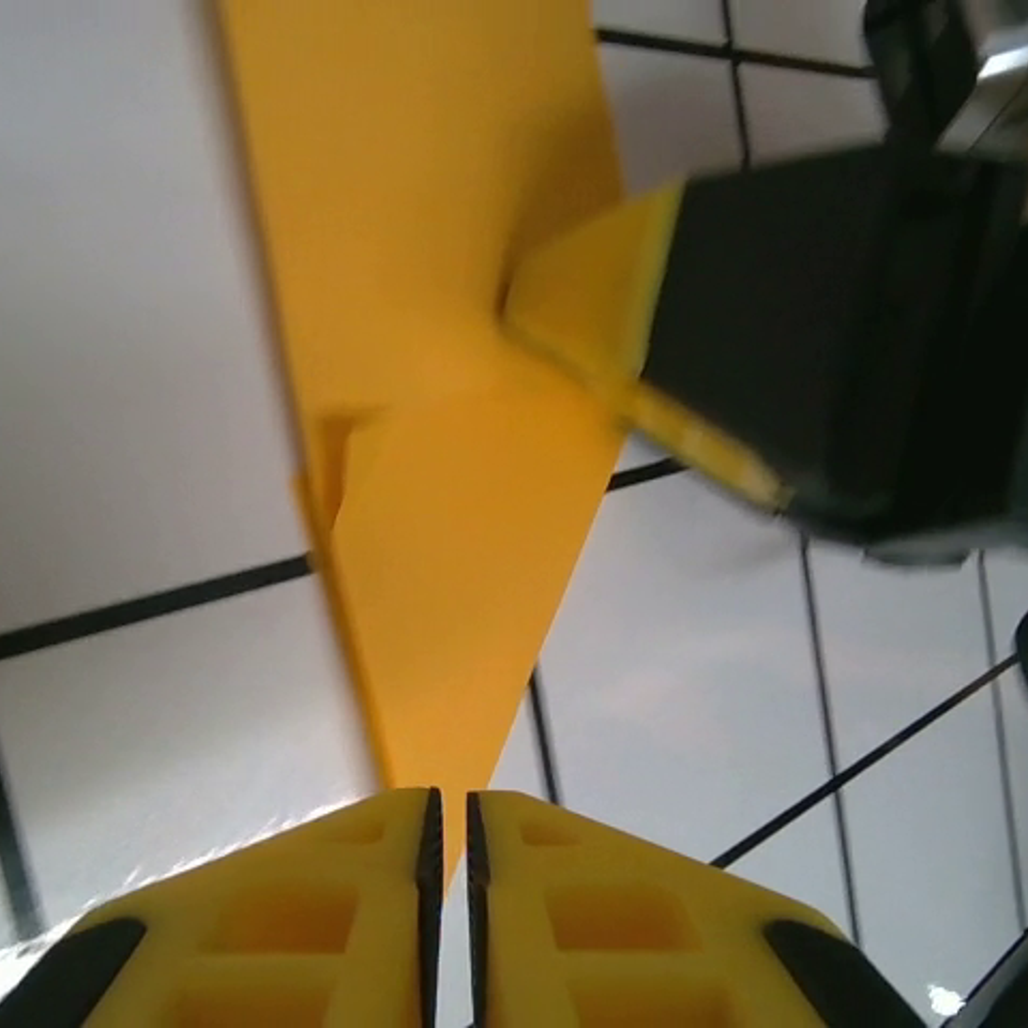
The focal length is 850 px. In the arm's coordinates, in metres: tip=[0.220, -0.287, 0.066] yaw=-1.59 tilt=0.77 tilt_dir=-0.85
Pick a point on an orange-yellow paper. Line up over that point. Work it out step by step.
Orange-yellow paper: pixel (427, 138)
Spot straight below the gripper: (245, 729)
Offset right in the image ≈ 0.035 m
Offset up in the image ≈ 0.110 m
Image right, in the arm's axes = (cos(yaw), sin(yaw)) = (cos(-1.59), sin(-1.59)) = (-0.019, -1.000)
Image up, in the arm's axes = (-sin(yaw), cos(yaw)) = (1.000, -0.019)
Move = offset right × image right + offset up × image up = 0.035 × (-0.019, -1.000) + 0.110 × (1.000, -0.019) = (0.109, -0.037) m
New position = tip + move = (0.220, -0.287) + (0.109, -0.037) = (0.329, -0.324) m
Distance to move = √(0.109² + (-0.037)²) = 0.115 m
Lined up to begin with (within 0.02 m)? 0.115 ≥ 0.02, so no
